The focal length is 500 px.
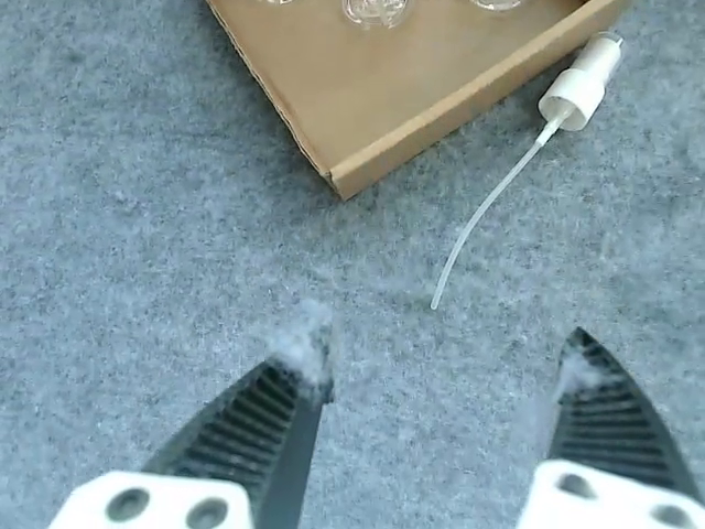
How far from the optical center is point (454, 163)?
241mm

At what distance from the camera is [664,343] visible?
220 mm

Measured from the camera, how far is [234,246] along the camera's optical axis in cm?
25.0

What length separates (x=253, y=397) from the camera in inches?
4.03

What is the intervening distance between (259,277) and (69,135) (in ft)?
0.433

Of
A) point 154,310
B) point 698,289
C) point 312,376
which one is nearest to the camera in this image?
point 312,376

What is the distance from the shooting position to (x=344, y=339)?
0.238m

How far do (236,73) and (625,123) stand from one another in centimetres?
19.3

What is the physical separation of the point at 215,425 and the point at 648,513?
7.2cm

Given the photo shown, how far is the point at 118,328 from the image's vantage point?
25.2cm

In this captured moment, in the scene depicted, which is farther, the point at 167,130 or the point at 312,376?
the point at 167,130

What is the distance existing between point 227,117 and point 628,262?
0.206m

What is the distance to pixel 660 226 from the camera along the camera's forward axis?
0.226m

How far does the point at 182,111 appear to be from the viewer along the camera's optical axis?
26.2cm

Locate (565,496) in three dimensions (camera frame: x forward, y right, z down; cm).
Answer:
(7.2, 3.1, 3.4)

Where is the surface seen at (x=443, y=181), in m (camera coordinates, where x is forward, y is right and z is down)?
(0.240, 0.044, -0.039)

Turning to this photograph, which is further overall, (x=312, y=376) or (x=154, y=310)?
(x=154, y=310)

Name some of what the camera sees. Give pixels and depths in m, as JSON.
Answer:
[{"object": "cardboard box", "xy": [441, 130], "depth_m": 0.226}]
